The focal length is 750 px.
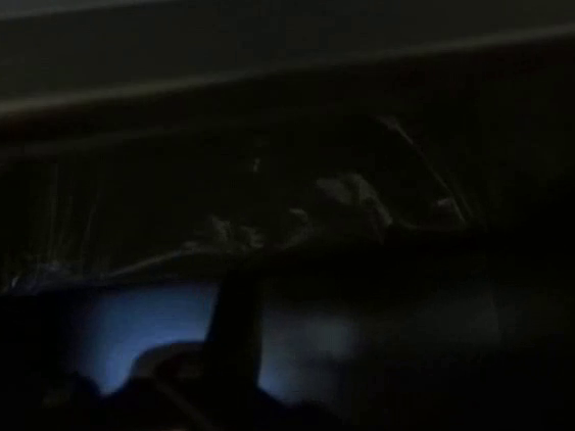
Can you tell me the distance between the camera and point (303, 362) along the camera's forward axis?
1.886ft

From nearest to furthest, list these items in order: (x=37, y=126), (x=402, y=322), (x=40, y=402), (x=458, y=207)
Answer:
(x=40, y=402) < (x=37, y=126) < (x=458, y=207) < (x=402, y=322)

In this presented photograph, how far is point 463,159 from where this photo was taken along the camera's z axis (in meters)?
0.517

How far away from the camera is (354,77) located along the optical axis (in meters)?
0.126

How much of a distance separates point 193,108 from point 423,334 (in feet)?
1.546

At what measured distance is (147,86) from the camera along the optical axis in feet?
0.407

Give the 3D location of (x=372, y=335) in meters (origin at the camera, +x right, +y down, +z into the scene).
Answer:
(0.065, 0.092, 0.575)

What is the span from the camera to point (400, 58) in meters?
0.123

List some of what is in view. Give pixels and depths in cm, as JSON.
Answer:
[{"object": "plastic liner", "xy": [319, 199], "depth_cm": 52.5}]

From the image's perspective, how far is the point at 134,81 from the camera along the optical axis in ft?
0.406

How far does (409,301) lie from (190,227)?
0.586 feet

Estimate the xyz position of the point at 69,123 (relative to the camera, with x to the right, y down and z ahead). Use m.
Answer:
(-0.038, -0.016, 0.131)

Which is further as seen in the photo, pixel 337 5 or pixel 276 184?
pixel 276 184

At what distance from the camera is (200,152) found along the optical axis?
53.1 cm

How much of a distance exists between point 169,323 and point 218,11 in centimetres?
52.1

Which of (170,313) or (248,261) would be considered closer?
(248,261)

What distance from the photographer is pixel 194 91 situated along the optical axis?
125 mm

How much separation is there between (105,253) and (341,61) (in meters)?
0.430
